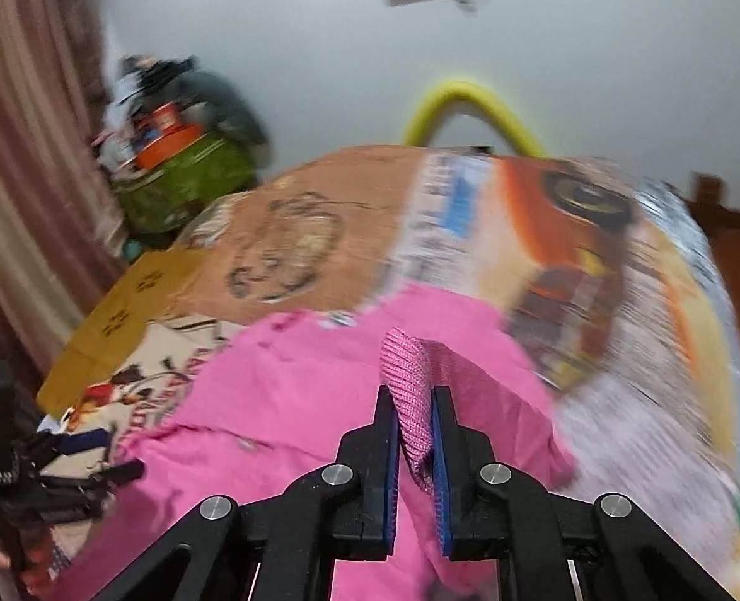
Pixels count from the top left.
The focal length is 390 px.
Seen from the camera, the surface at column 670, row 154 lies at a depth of 99.4 centimetres.
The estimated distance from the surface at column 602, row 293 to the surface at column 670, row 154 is 112.8 centimetres.
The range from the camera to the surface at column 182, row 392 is 45.0 centimetres.
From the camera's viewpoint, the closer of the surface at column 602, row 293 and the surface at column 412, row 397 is the surface at column 412, row 397.
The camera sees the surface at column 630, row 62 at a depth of 85.5 centimetres.
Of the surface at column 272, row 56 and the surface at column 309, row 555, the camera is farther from the surface at column 272, row 56.
